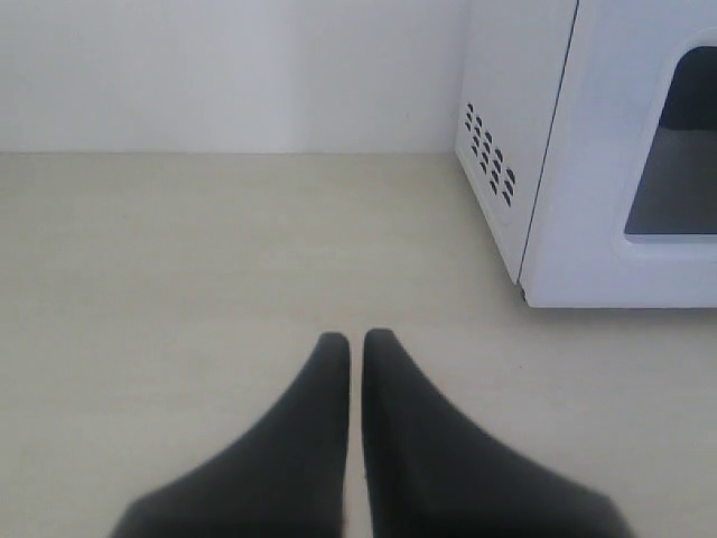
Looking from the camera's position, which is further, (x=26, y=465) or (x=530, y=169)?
(x=530, y=169)

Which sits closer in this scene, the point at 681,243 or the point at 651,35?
the point at 651,35

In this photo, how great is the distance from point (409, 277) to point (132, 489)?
0.26 m

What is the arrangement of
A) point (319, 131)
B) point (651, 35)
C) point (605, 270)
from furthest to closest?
point (319, 131)
point (605, 270)
point (651, 35)

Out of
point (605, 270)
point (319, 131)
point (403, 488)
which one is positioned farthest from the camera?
point (319, 131)

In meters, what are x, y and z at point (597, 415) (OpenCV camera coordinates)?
(0.148, 0.105, 0.342)

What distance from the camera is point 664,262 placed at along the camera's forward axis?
38.2 cm

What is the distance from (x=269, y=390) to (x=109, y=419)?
94 mm

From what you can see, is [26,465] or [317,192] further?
[317,192]

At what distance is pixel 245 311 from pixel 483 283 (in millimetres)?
195

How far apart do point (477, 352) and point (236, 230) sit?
249mm

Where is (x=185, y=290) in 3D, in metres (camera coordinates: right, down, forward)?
(-0.134, 0.037, 0.434)

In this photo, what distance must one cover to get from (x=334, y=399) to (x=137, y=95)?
626 mm

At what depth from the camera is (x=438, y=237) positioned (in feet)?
1.70

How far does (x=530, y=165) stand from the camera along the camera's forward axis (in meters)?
0.40

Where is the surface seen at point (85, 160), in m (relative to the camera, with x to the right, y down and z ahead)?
(-0.303, -0.093, 0.624)

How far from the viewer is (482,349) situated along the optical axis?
392 mm

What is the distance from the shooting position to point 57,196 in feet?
1.81

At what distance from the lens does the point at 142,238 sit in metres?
0.49

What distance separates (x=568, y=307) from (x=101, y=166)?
503mm

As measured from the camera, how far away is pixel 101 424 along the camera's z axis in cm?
32.4

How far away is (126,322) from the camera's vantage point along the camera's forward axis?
0.40 metres

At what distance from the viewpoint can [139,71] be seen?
615 millimetres
